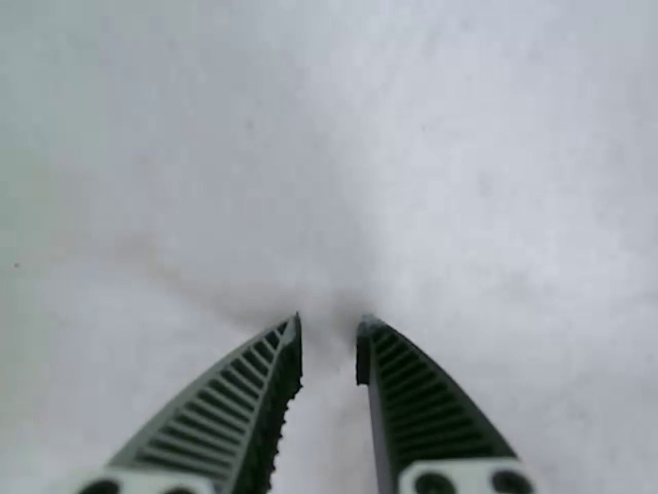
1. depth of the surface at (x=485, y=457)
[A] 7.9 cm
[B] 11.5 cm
[A]
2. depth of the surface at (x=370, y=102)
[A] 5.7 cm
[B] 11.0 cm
[B]
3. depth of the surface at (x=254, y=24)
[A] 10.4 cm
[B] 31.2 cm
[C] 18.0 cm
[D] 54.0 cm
[A]
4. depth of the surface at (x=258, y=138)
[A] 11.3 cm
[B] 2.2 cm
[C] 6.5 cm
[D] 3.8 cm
[A]
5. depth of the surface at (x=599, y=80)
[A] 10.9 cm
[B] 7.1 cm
[A]
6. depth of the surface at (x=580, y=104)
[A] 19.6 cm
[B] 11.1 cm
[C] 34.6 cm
[B]
